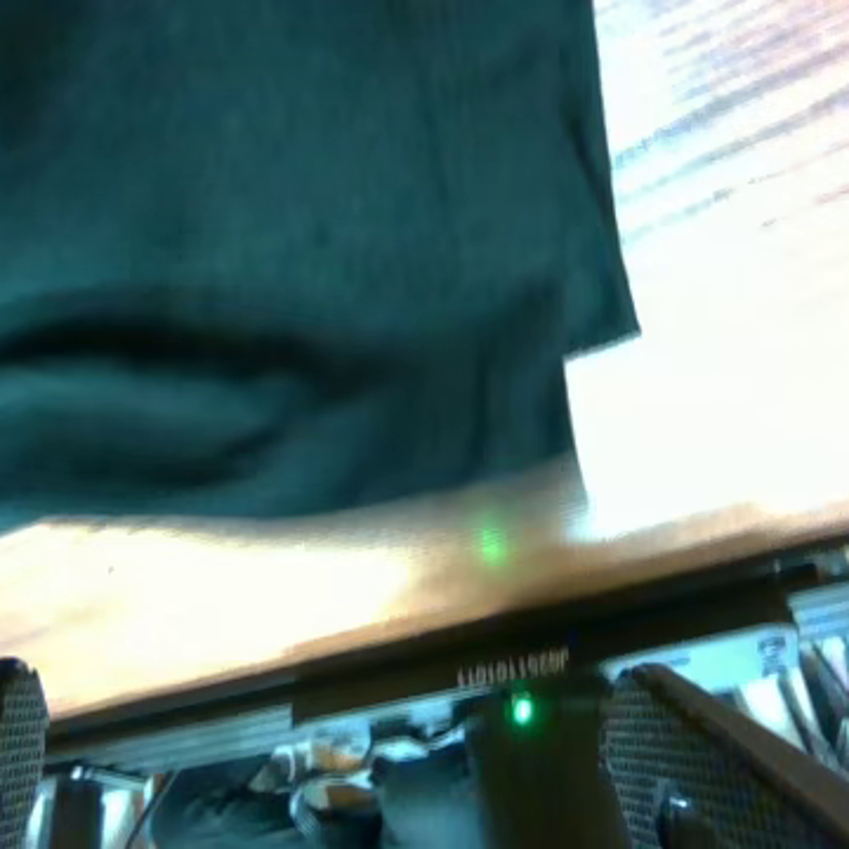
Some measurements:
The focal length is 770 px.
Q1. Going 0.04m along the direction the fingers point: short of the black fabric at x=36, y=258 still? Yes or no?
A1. yes

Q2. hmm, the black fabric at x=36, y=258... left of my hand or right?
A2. left

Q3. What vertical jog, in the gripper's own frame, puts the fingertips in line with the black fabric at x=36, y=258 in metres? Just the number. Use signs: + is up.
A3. +0.042

